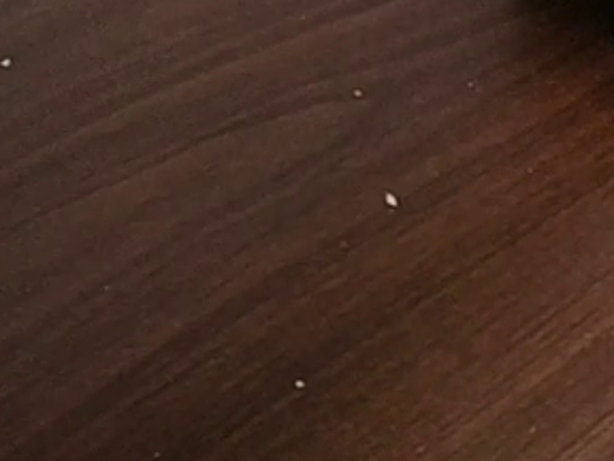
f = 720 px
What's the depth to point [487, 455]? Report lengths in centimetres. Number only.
21.9

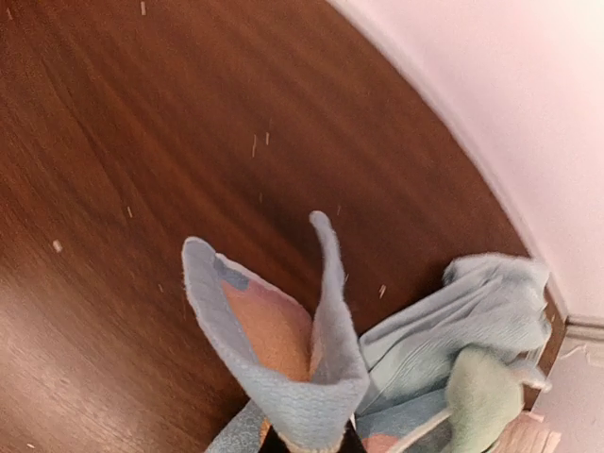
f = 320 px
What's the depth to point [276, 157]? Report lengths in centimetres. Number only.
21.1

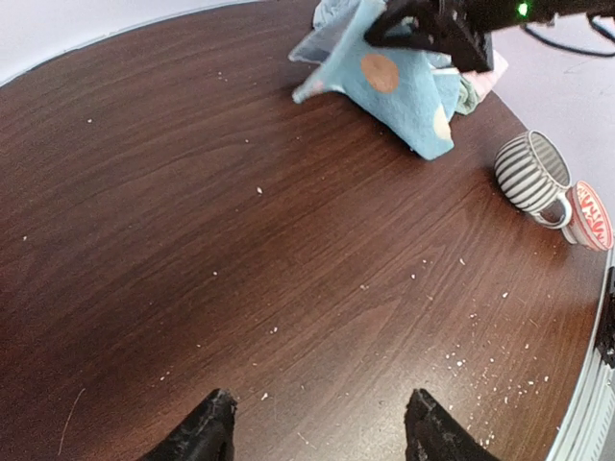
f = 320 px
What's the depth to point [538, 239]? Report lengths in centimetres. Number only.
36.8

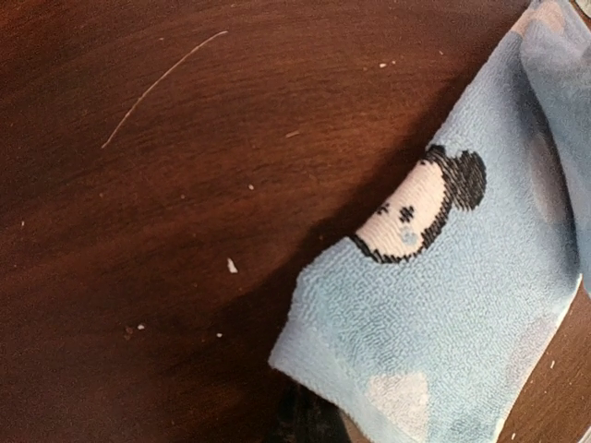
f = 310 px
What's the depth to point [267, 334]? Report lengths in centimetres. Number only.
9.2

